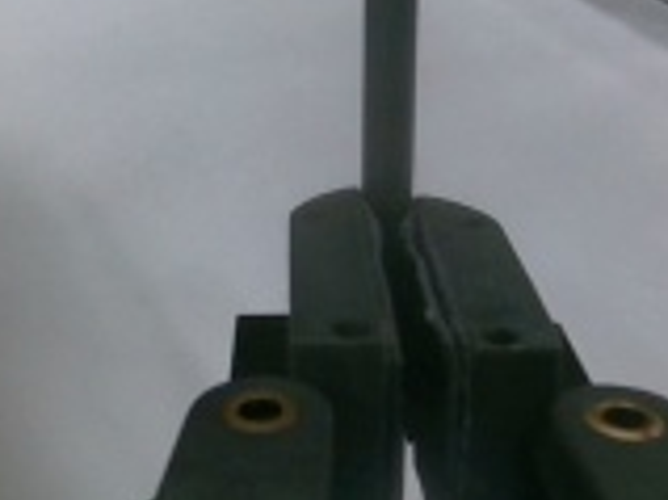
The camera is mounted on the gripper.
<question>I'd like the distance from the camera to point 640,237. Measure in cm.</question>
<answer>22.5 centimetres</answer>
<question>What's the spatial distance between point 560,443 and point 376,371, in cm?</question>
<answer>1.5 centimetres</answer>
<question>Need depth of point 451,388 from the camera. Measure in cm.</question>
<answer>7.5 centimetres</answer>
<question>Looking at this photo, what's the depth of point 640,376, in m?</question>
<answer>0.197 metres</answer>
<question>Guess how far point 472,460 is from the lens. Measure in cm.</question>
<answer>7.5 centimetres</answer>
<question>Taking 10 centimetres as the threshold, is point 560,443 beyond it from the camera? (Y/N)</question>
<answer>N</answer>
